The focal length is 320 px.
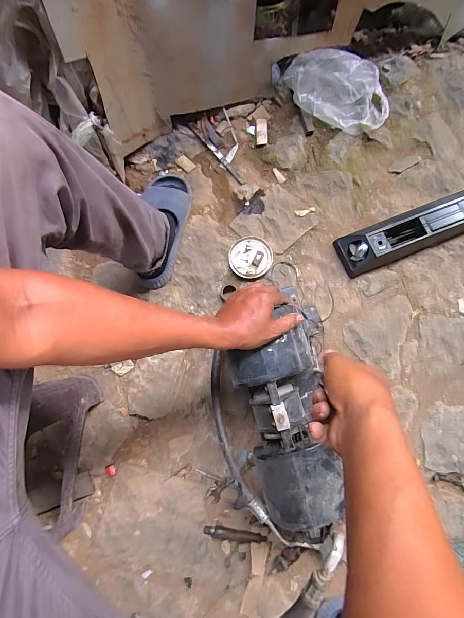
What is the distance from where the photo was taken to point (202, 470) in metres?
0.717

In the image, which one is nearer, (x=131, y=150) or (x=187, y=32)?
(x=187, y=32)

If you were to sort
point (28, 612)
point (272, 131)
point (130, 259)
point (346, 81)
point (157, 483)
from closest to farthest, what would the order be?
point (28, 612) → point (130, 259) → point (157, 483) → point (346, 81) → point (272, 131)

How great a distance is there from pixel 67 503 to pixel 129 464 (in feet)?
0.437

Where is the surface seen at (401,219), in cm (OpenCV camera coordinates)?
(40.4, -21.3, 77.0)

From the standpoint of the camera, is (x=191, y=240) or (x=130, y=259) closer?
(x=130, y=259)

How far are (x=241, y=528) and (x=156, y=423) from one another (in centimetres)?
28.6

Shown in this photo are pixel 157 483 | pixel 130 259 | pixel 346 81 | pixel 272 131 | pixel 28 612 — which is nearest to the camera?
pixel 28 612

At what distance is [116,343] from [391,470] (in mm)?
271

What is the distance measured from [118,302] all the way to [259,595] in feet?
2.305

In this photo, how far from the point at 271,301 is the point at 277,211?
43.2 cm

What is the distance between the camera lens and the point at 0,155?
0.929ft

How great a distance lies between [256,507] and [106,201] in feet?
1.721

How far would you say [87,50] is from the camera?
0.582m

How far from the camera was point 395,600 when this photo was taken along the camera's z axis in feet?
0.478

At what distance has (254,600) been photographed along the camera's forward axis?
66.8 cm

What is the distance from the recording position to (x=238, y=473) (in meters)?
0.550

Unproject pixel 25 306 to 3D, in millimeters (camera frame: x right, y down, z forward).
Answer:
(-184, -2, 288)

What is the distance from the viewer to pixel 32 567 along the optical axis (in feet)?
1.078

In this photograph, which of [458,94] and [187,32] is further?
[458,94]

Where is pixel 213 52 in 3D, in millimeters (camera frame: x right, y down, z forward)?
(-43, -588, 739)

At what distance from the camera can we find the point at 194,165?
840 mm

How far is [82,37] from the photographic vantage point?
563mm
